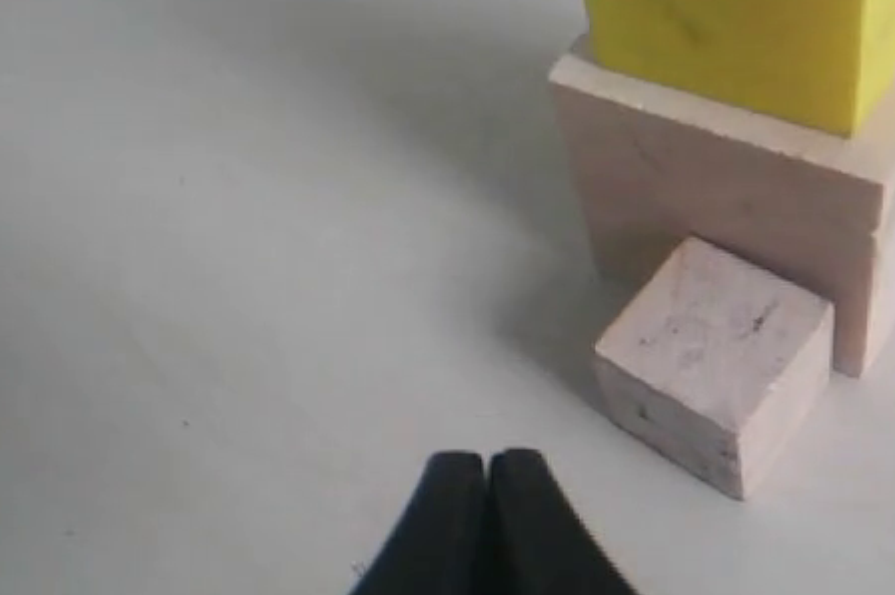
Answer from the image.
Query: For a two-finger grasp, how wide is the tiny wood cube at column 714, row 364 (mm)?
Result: My estimate is 50 millimetres.
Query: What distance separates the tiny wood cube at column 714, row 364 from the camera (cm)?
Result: It's roughly 22.0 centimetres from the lens.
